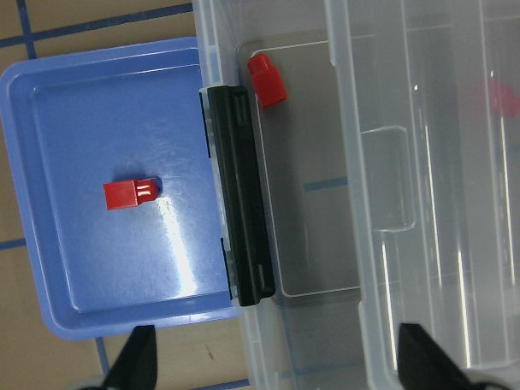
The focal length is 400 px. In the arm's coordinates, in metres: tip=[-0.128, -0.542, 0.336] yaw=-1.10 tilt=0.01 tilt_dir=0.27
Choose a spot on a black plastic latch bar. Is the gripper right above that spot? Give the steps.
Black plastic latch bar: pixel (227, 101)
Spot straight below the gripper: (263, 237)
Error right in the image ≈ -0.028 m
Error up in the image ≈ 0.110 m
Image right, in the arm's axes = (cos(yaw), sin(yaw)) = (cos(-1.10), sin(-1.10)) = (0.454, -0.891)
Image up, in the arm's axes = (-sin(yaw), cos(yaw)) = (0.891, 0.454)
Move = error right × image right + error up × image up = -0.028 × (0.454, -0.891) + 0.110 × (0.891, 0.454) = (0.085, 0.075) m
New position = tip + move = (-0.128, -0.542) + (0.085, 0.075) = (-0.043, -0.467) m
Distance to move = √(0.085² + 0.075²) = 0.113 m
Lined up (within 0.02 m)? 0.113 ≥ 0.02, so no
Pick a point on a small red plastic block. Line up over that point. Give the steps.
Small red plastic block: pixel (268, 84)
Spot straight below the gripper: (263, 237)
Error right in the image ≈ 0.010 m
Error up in the image ≈ 0.144 m
Image right, in the arm's axes = (cos(yaw), sin(yaw)) = (cos(-1.10), sin(-1.10)) = (0.454, -0.891)
Image up, in the arm's axes = (-sin(yaw), cos(yaw)) = (0.891, 0.454)
Move = error right × image right + error up × image up = 0.010 × (0.454, -0.891) + 0.144 × (0.891, 0.454) = (0.133, 0.056) m
New position = tip + move = (-0.128, -0.542) + (0.133, 0.056) = (0.005, -0.486) m
Distance to move = √(0.133² + 0.056²) = 0.144 m
Lined up to begin with (within 0.02 m)? 0.144 ≥ 0.02, so no
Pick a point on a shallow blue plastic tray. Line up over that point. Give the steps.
Shallow blue plastic tray: pixel (95, 118)
Spot straight below the gripper: (263, 237)
Error right in the image ≈ -0.197 m
Error up in the image ≈ 0.111 m
Image right, in the arm's axes = (cos(yaw), sin(yaw)) = (cos(-1.10), sin(-1.10)) = (0.454, -0.891)
Image up, in the arm's axes = (-sin(yaw), cos(yaw)) = (0.891, 0.454)
Move = error right × image right + error up × image up = -0.197 × (0.454, -0.891) + 0.111 × (0.891, 0.454) = (0.009, 0.226) m
New position = tip + move = (-0.128, -0.542) + (0.009, 0.226) = (-0.119, -0.316) m
Distance to move = √(0.009² + 0.226²) = 0.226 m
Lined up to begin with (within 0.02 m)? 0.226 ≥ 0.02, so no
